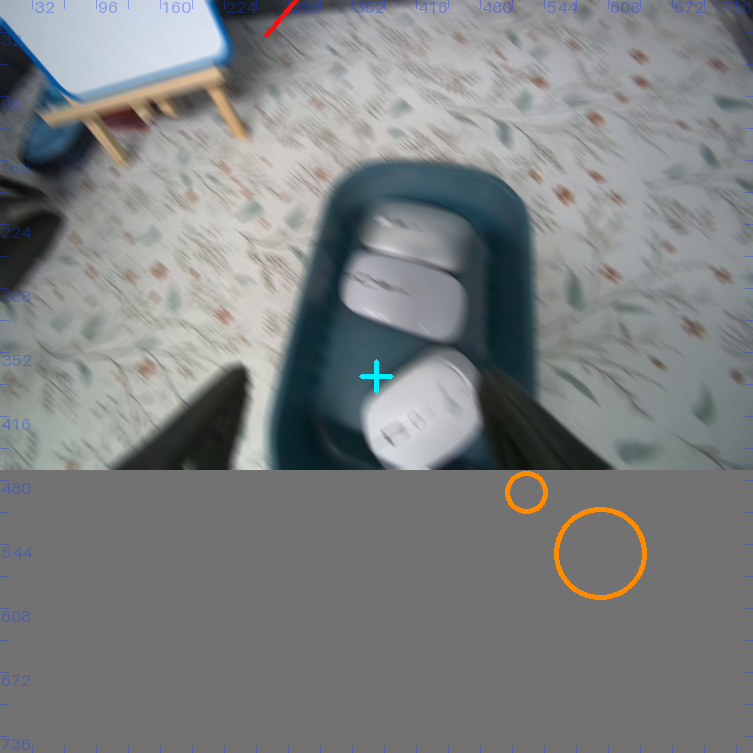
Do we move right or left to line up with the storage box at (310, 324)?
left
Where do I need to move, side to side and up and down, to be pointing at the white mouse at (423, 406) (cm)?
right 4.2 centimeters and down 10.4 centimeters
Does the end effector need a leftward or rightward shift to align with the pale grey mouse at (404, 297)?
right
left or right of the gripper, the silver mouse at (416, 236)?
right
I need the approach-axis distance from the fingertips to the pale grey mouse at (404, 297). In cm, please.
11.8 centimeters
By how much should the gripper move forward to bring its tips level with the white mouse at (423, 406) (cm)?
5.6 centimeters
